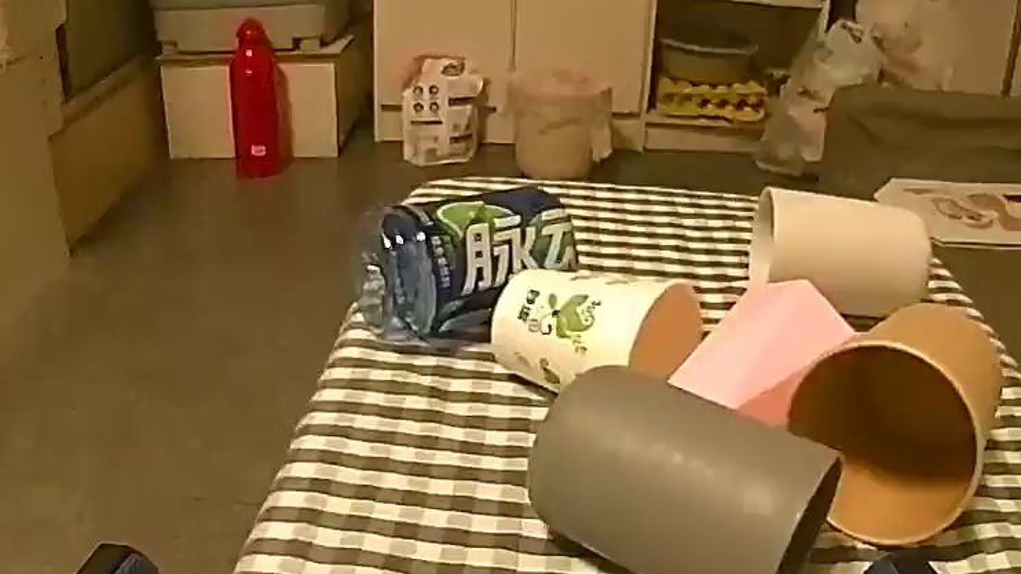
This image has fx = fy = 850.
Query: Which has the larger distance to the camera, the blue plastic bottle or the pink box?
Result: The blue plastic bottle, by depth.
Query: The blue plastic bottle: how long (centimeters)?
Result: close to 11.6 centimetres
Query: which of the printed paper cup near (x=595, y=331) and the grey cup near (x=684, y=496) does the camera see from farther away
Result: I'd go with the printed paper cup.
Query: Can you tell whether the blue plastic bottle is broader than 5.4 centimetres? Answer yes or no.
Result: yes
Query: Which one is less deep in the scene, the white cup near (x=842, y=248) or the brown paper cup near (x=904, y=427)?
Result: The brown paper cup is nearer the lens.
